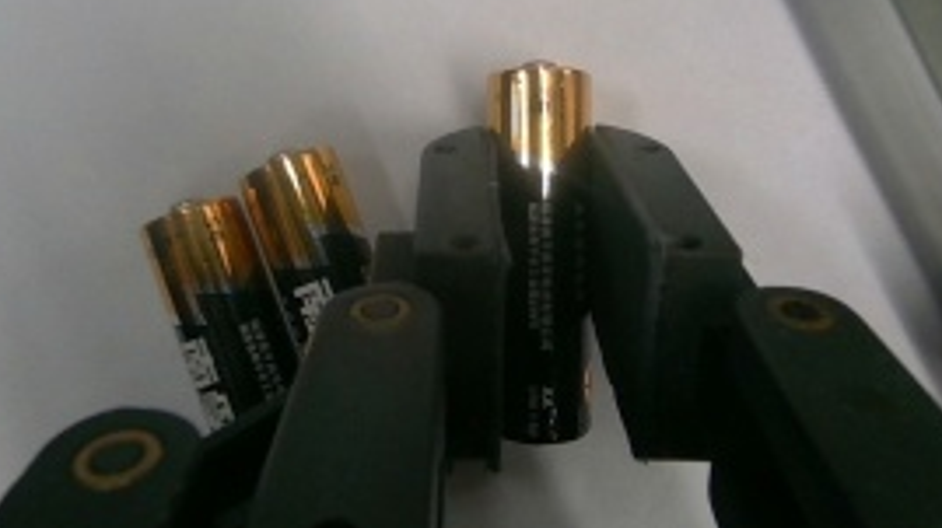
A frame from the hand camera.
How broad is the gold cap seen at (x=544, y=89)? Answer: Approximately 0.012 meters.
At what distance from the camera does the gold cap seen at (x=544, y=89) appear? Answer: Approximately 0.089 meters.
